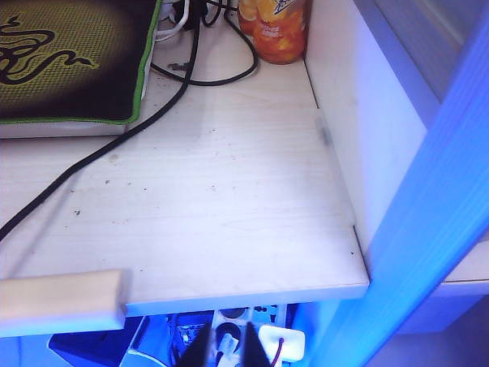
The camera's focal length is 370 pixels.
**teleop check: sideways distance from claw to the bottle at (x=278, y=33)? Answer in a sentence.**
The lateral offset of the bottle at (x=278, y=33) from the gripper fingertips is 2cm to the right.

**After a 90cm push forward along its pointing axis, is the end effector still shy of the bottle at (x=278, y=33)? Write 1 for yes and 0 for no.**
0

